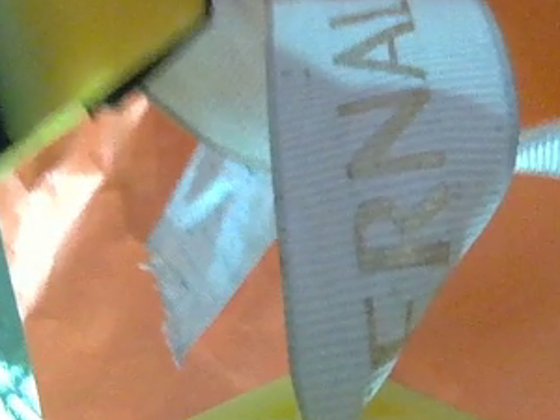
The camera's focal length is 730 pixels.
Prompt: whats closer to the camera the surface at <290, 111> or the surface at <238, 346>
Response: the surface at <290, 111>

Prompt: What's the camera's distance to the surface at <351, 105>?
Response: approximately 76 millimetres

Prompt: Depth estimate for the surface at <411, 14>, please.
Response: approximately 82 millimetres

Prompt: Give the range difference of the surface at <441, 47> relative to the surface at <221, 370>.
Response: approximately -123 millimetres

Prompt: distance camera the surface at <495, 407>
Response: approximately 147 millimetres

